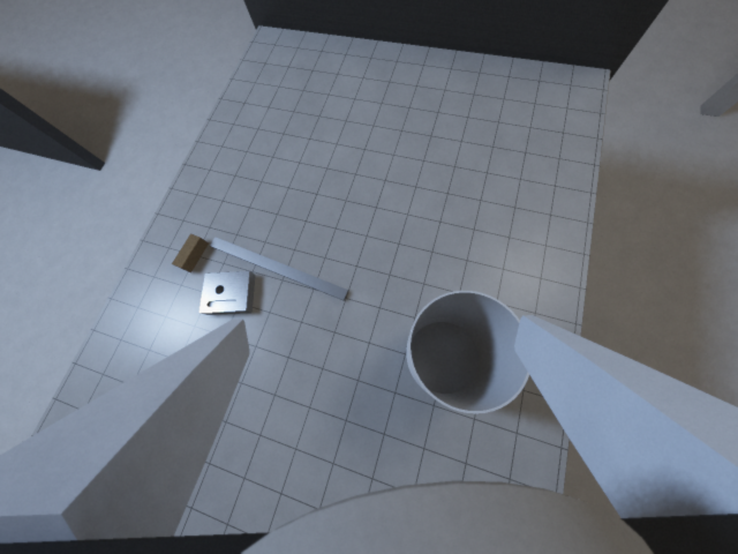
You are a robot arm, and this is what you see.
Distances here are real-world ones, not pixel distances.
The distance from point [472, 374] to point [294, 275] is 29 centimetres.
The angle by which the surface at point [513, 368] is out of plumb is 0 degrees.
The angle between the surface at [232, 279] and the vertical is 90 degrees.
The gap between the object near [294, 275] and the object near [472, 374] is 11 centimetres.
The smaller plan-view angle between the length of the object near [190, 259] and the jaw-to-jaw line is 66 degrees.
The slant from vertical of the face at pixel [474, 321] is 1 degree.
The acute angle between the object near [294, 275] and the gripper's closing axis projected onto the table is 24 degrees.
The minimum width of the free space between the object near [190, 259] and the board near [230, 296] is 4 centimetres.
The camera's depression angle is 72 degrees.
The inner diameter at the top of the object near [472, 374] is 10 centimetres.
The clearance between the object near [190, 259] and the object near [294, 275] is 1 centimetre.
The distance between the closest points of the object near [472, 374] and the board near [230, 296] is 24 centimetres.
